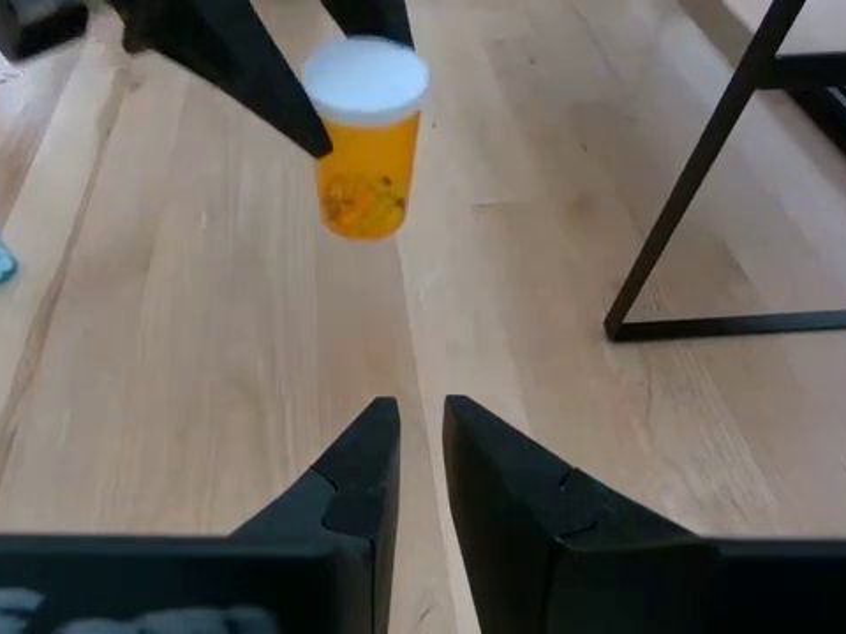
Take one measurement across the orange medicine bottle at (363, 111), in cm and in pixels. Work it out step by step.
Actual size ≈ 7.6 cm
Edges: (352, 238), (370, 37)
Size in pixels = √((370 − 352)² + (238 − 37)²) = 202 px
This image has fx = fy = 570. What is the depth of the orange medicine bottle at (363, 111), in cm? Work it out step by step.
Distance from the camera = focal length × actual size / size in pixels = 570 × 7.6 / 202 = 21.4 cm
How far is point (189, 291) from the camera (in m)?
0.309
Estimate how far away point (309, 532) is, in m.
0.058
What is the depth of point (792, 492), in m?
0.239
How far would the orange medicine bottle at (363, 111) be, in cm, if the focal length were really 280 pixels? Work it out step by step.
Distance from the camera = focal length × actual size / size in pixels = 280 × 7.6 / 202 = 10.5 cm
